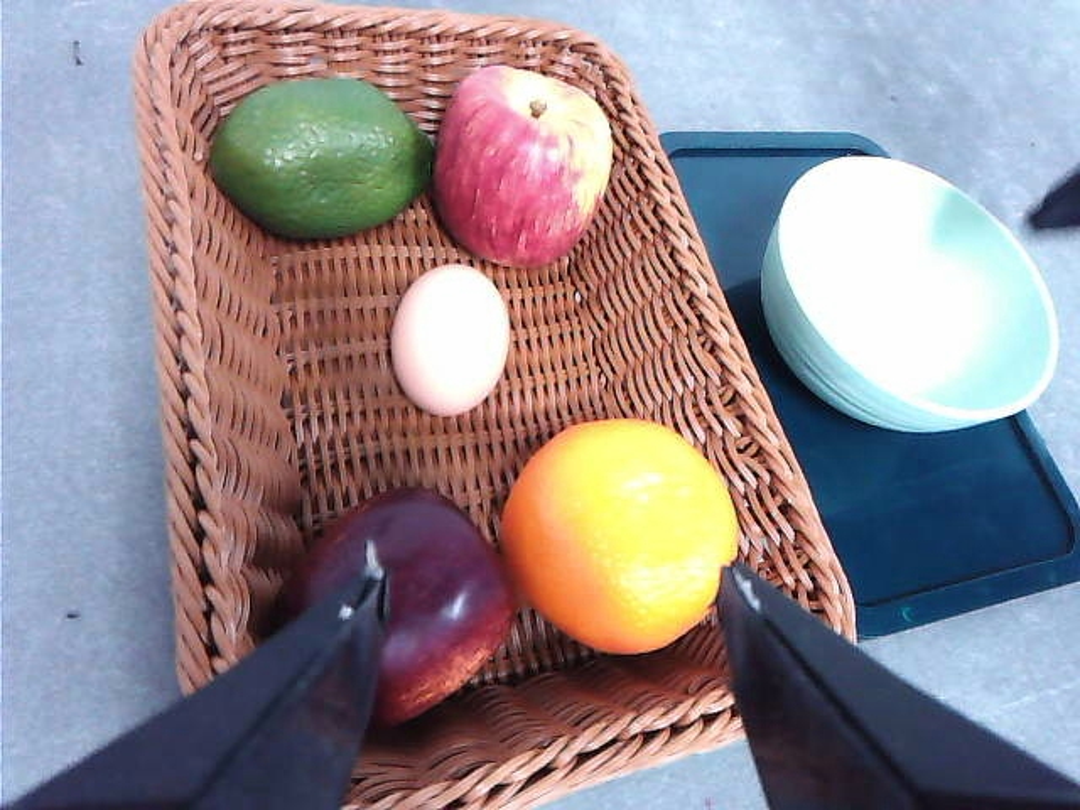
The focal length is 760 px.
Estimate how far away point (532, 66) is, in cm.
34.5
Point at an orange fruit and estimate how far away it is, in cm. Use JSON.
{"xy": [620, 534], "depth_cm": 23.2}
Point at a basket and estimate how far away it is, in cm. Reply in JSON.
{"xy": [191, 361], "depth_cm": 22.6}
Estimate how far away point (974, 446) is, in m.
0.385
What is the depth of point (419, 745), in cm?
21.8
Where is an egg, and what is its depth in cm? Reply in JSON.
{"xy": [451, 338], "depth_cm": 27.2}
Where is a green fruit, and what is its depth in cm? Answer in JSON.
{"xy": [318, 156], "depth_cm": 27.9}
